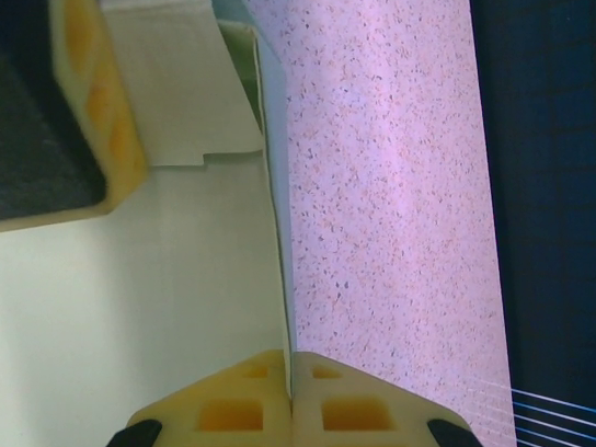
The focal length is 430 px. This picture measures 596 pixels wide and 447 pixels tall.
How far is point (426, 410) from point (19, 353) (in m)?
0.140

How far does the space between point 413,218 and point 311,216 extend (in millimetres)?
117

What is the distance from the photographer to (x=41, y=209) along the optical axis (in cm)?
6.6

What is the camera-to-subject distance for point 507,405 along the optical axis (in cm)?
49.3

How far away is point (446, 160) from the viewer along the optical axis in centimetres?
36.5

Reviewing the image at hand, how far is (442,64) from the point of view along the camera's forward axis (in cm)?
35.6

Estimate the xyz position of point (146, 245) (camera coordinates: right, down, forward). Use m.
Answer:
(-0.050, 0.007, 0.141)

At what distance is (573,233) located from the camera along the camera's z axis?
0.429 metres

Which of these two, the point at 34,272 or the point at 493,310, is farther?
the point at 493,310

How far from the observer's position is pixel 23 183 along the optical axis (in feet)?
0.193

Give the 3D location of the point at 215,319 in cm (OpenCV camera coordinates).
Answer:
(-2.8, 3.2, 14.2)

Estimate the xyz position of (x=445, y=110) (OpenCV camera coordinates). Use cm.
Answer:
(12.4, -9.6, 36.2)

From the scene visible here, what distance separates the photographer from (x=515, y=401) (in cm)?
52.8

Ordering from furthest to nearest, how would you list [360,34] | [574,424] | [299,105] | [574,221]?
1. [574,424]
2. [574,221]
3. [360,34]
4. [299,105]

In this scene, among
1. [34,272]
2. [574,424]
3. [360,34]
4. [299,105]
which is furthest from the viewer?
[574,424]

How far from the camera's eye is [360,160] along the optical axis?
0.273m

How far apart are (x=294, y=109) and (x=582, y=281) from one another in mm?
377

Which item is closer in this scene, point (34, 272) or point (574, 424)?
point (34, 272)

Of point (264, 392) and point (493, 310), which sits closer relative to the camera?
point (264, 392)

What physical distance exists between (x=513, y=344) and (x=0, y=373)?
0.514 meters

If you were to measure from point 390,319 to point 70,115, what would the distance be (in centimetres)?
27.9

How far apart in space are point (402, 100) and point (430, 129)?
46mm

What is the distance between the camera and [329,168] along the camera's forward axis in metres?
0.250
